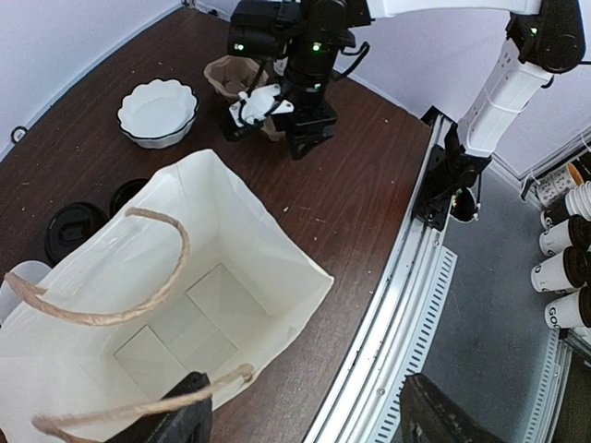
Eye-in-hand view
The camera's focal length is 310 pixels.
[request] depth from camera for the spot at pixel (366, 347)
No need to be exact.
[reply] 0.43 meters
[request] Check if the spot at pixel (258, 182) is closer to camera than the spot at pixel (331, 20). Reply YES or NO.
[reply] NO
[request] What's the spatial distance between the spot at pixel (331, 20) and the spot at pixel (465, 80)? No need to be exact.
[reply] 0.47 meters
